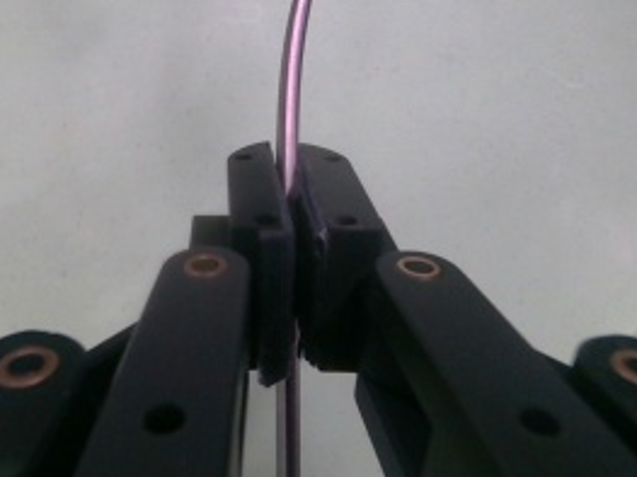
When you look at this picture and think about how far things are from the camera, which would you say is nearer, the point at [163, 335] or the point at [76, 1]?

point at [163, 335]

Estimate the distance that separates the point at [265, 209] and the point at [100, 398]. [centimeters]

4.0

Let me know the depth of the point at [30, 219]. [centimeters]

12.7

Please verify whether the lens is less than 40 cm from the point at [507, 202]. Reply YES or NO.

YES

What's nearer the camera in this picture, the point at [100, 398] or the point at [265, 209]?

point at [100, 398]

